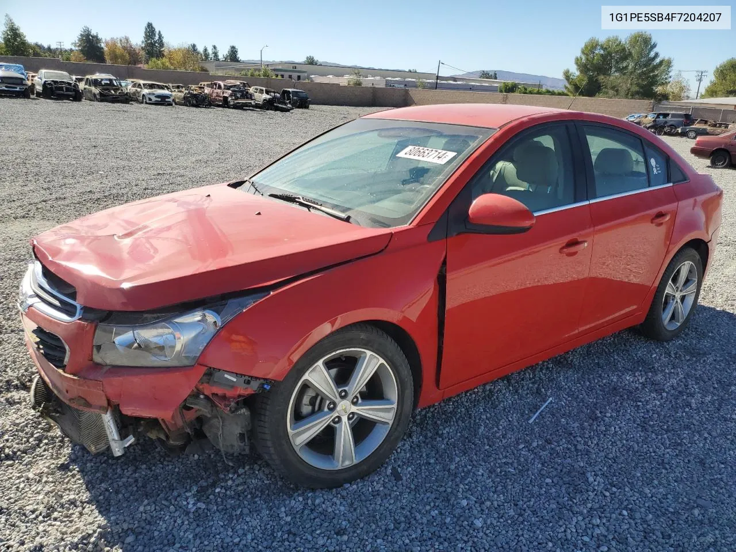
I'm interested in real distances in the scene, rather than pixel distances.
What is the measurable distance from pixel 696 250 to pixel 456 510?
3.10m

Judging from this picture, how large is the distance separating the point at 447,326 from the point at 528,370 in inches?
53.8

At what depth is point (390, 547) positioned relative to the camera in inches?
90.6

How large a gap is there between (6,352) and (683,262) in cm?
489

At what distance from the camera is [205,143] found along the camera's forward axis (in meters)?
15.7

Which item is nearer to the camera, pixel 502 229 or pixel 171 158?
pixel 502 229

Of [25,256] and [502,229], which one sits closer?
[502,229]

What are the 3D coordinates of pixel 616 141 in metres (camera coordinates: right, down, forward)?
(1.69, -0.91, 3.71)

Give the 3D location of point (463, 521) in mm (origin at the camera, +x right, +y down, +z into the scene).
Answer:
(429, 1101, 2451)

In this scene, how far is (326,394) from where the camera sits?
2.47 metres

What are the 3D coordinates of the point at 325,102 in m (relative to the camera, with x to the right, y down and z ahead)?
(-3.62, -14.85, 46.88)

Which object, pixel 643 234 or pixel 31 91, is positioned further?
pixel 31 91

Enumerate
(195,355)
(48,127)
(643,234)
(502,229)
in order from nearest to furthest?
(195,355), (502,229), (643,234), (48,127)

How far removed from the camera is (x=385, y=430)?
8.73 feet

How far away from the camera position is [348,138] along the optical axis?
12.3 ft

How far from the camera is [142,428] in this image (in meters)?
2.36

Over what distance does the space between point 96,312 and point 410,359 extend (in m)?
1.42

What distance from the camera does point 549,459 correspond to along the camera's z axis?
2896mm

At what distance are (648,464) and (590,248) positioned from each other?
124cm

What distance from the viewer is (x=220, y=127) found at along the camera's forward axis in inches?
832

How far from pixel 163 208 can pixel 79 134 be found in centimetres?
1497

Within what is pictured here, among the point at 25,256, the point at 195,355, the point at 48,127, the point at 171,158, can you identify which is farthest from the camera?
the point at 48,127

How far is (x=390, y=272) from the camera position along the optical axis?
8.24 feet
